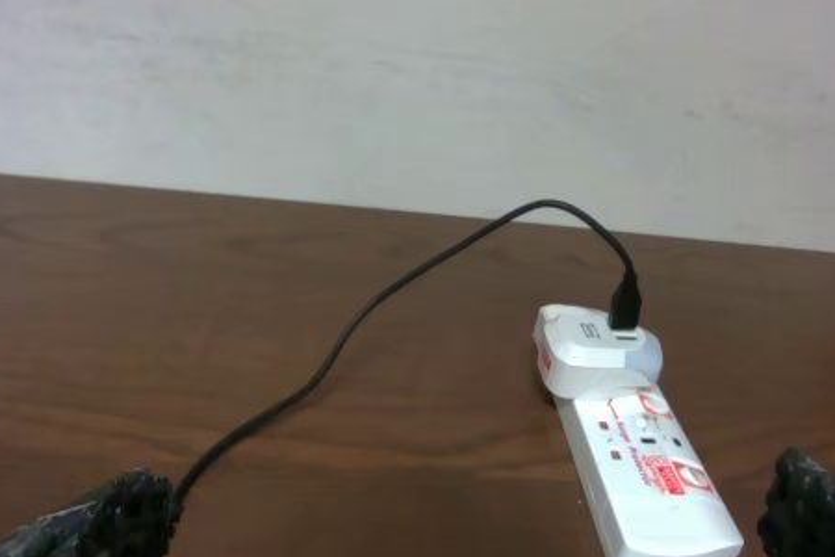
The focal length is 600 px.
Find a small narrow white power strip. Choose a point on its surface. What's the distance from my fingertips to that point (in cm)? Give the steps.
Where the fingertips would meet: pixel (449, 521), depth: about 9.5 cm
Small narrow white power strip: pixel (668, 533), depth: about 27.1 cm
Ahead = object depth - fingertip depth = 27.1 - 9.5 = 17.6 cm
Right of the fingertips: about 9.9 cm
Down from the fingertips: about 7.1 cm
Straight-line distance = sqrt(ahead^2 + right^2 + down^2) = sqrt(17.6^2 + 9.9^2 + 7.1^2) = 21.4 cm
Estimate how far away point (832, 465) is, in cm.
36.1
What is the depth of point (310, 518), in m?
0.29
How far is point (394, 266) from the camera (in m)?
0.51
